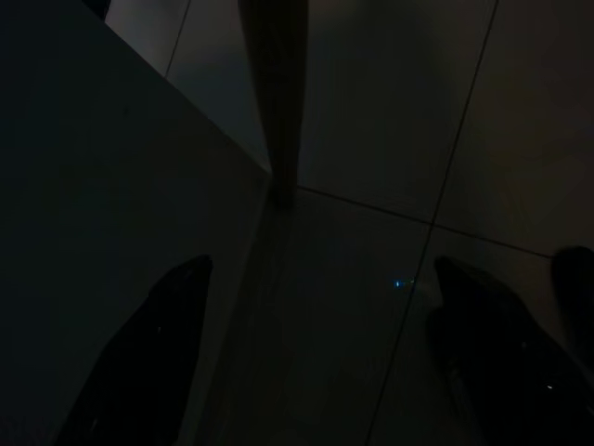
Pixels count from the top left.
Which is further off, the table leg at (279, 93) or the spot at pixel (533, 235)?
the spot at pixel (533, 235)
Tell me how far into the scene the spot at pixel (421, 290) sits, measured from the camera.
62.3cm
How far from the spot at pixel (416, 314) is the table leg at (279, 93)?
45.9cm
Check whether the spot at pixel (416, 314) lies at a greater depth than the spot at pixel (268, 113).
yes
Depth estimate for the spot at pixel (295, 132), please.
39.0cm
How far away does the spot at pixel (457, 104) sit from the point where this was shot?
63.9cm
